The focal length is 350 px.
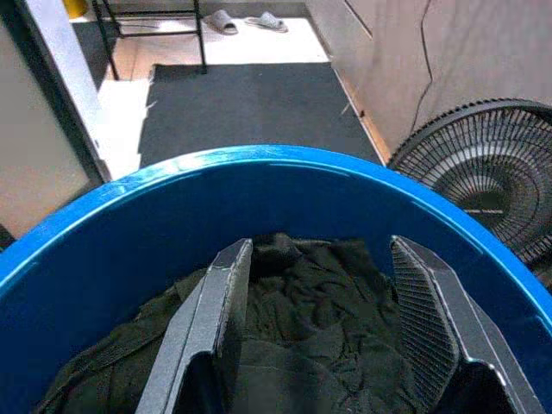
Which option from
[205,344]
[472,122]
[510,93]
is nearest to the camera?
[205,344]

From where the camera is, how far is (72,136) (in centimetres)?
90.3

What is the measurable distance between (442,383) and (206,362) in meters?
0.05

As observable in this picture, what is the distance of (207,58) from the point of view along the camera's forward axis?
5.066ft

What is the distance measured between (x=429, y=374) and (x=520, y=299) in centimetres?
13.6

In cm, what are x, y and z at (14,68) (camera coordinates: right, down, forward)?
(-55.2, -28.9, 72.8)

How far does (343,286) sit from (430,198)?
0.240 ft

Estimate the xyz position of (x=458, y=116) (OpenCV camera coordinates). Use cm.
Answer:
(24.1, -12.1, 46.9)

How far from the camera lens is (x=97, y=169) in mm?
992

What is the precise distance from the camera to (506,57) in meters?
0.68

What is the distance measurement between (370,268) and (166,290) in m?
0.14

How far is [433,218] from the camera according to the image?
203 millimetres

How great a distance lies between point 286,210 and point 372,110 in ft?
3.61

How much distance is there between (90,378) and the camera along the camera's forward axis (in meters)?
0.19

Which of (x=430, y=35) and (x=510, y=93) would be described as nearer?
(x=510, y=93)

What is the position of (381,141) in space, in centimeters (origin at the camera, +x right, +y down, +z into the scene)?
(35.1, -22.6, 120.2)

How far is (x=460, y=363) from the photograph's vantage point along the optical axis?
6.8 cm

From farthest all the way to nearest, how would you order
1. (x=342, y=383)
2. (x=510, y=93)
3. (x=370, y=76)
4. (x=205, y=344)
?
(x=370, y=76), (x=510, y=93), (x=342, y=383), (x=205, y=344)

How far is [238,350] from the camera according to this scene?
9.0 centimetres

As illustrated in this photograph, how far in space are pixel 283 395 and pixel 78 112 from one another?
94.7cm

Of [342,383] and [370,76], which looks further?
[370,76]

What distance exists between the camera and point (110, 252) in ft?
0.65

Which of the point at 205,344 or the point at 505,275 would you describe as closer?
the point at 205,344
